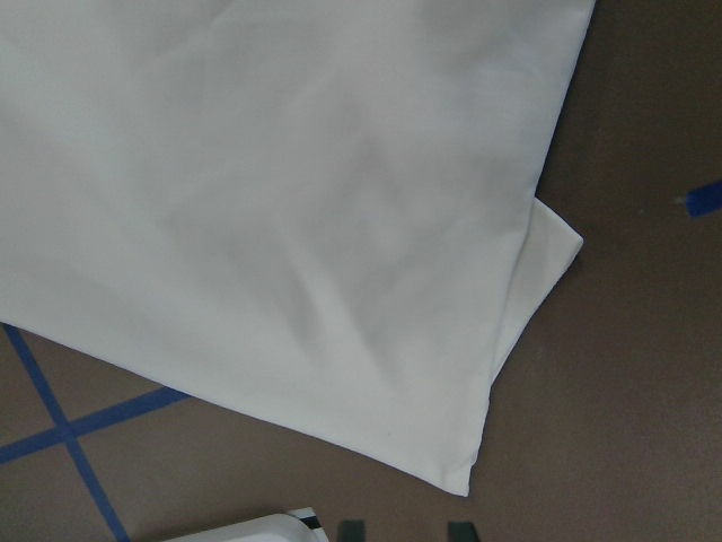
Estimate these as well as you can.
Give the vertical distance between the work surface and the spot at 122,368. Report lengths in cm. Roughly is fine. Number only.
0

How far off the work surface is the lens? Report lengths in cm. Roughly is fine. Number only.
22

